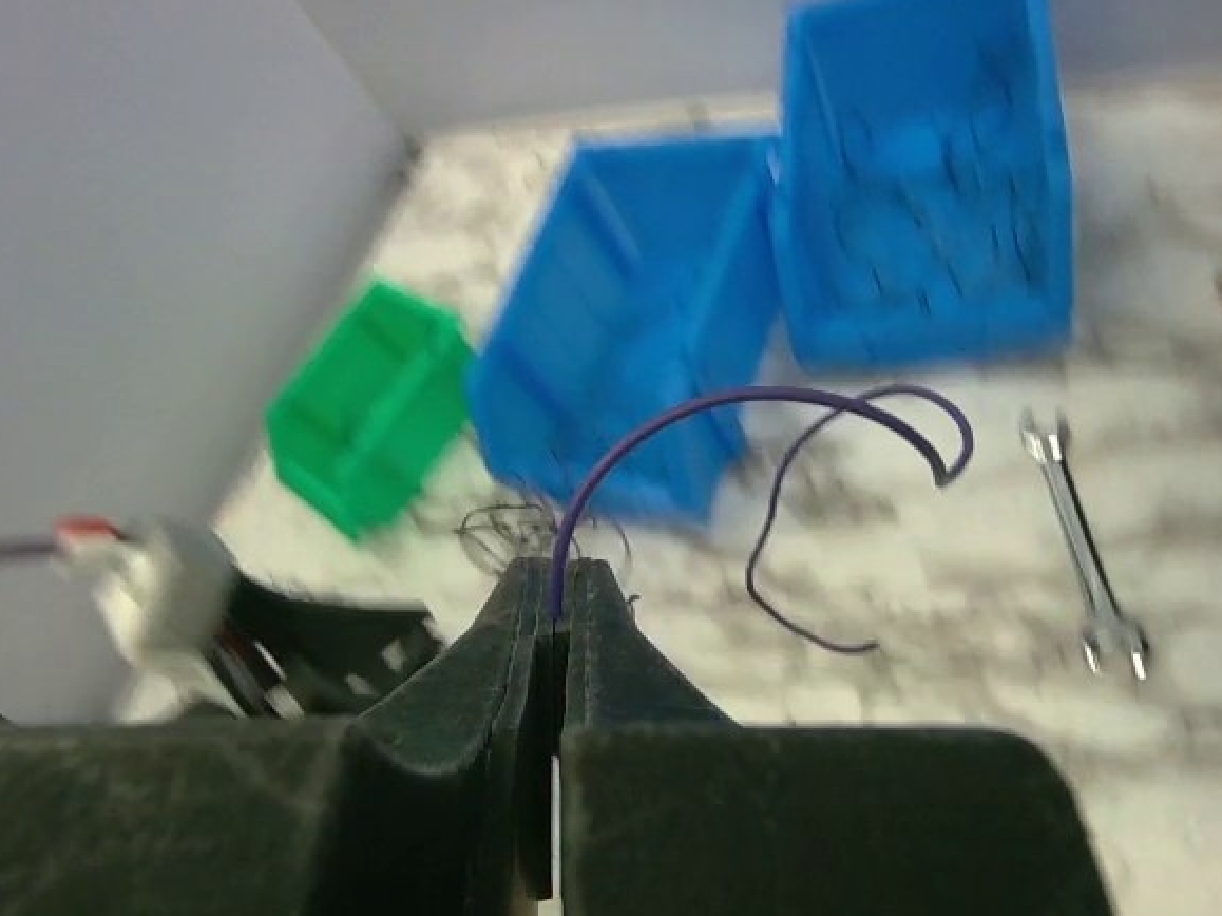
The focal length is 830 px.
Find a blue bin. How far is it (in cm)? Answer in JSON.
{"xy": [923, 193], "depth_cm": 56.8}
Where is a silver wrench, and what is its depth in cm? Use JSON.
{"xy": [1106, 630], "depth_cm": 40.9}
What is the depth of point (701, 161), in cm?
53.8
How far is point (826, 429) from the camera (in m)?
0.53
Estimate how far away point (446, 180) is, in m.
0.82
